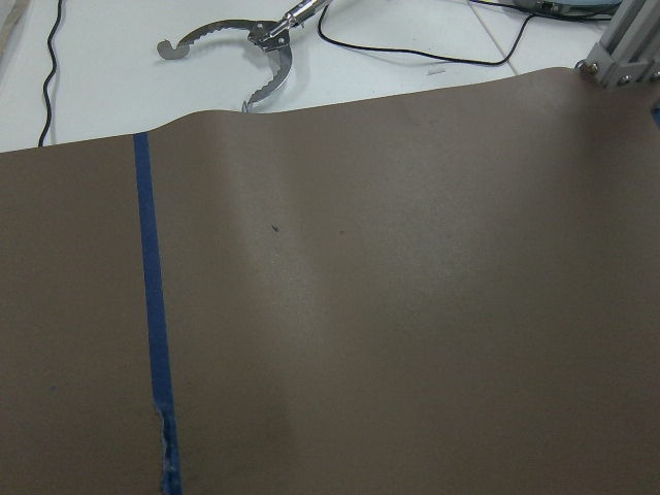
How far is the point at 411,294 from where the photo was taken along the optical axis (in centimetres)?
29.5

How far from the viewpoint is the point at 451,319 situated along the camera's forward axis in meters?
0.288

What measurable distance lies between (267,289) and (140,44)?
1.380 feet

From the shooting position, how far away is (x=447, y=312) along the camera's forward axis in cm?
29.0

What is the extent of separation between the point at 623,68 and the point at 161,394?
41.1cm

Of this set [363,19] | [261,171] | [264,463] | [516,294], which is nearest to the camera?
[264,463]

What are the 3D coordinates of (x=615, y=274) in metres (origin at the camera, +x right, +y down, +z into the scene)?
(0.184, 0.016, 0.309)

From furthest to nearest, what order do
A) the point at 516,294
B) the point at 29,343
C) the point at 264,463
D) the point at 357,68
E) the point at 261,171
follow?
1. the point at 357,68
2. the point at 261,171
3. the point at 516,294
4. the point at 29,343
5. the point at 264,463

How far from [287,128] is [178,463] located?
0.776 ft

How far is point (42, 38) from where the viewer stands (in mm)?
559

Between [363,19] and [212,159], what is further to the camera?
[363,19]

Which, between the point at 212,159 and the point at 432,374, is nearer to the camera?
the point at 432,374

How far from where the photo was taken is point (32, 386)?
25.6cm

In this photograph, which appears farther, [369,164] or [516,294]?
[369,164]

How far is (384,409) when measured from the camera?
259 millimetres

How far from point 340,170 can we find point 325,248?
0.066 meters

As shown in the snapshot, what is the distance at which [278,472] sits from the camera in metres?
0.240

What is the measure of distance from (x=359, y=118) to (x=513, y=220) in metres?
0.137

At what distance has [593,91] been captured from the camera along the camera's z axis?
39.8cm

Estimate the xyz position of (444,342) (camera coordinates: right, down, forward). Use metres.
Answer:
(0.067, 0.054, 0.280)

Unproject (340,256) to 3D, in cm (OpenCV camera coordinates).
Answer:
(0.7, 0.4, 30.6)

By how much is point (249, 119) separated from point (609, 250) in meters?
0.270

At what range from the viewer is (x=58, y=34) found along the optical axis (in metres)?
0.564
